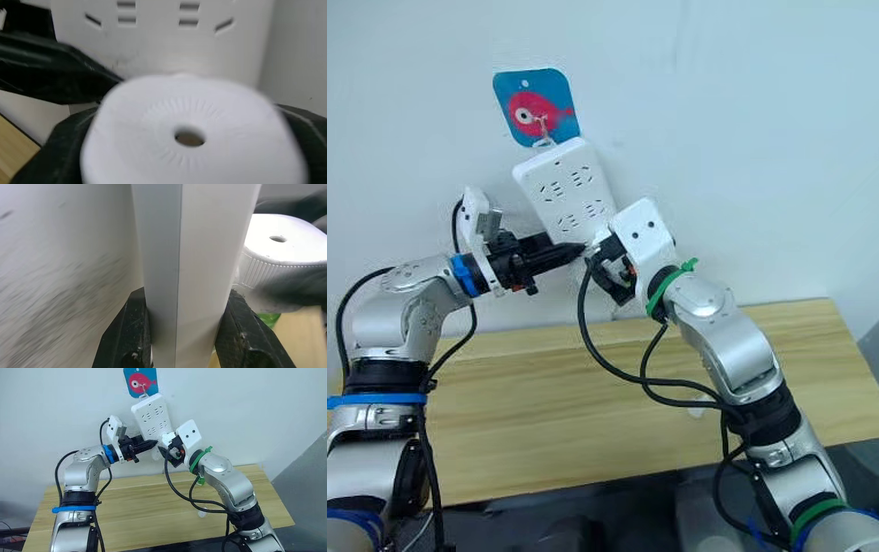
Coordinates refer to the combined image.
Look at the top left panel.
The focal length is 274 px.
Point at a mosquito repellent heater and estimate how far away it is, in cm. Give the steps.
Location: (190, 164)
Edges: (80, 164), (305, 164)
Apparent size = 305 - 80 = 225 px
Physical size ≈ 5.6 cm
Distance = focal length * physical size / apparent size = 274 * 5.6 / 225 = 6.8 cm
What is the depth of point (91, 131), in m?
0.072
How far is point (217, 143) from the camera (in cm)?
7.1
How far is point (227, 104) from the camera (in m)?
0.084
